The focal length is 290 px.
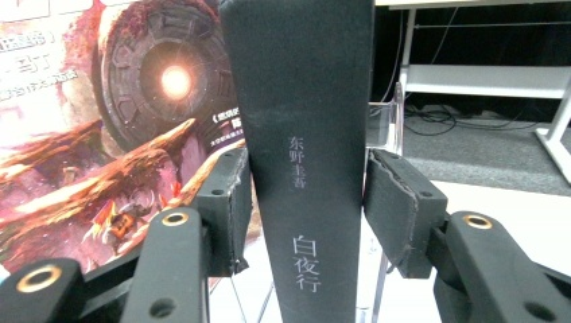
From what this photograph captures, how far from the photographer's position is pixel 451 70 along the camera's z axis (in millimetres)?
1521

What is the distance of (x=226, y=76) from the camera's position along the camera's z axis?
20.8 centimetres

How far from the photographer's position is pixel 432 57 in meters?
1.606

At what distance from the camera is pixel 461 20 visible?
1471mm

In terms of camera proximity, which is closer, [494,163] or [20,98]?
[20,98]

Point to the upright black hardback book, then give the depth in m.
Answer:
(300,135), 0.089 m

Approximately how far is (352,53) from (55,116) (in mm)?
142

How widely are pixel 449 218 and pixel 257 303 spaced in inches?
7.47

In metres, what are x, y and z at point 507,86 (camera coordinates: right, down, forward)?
(1.119, -0.375, 1.462)

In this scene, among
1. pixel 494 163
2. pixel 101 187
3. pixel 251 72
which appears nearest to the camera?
pixel 251 72

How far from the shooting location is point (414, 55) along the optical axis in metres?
1.637

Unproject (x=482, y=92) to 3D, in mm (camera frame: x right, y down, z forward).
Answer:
(1022, -357, 1500)

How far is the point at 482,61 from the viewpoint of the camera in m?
1.516

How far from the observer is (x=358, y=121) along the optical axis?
8.4cm

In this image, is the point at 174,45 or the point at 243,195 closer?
the point at 243,195

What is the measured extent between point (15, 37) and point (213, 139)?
11.8 centimetres

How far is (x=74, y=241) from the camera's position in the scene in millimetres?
152

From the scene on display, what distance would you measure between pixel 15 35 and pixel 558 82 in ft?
6.303
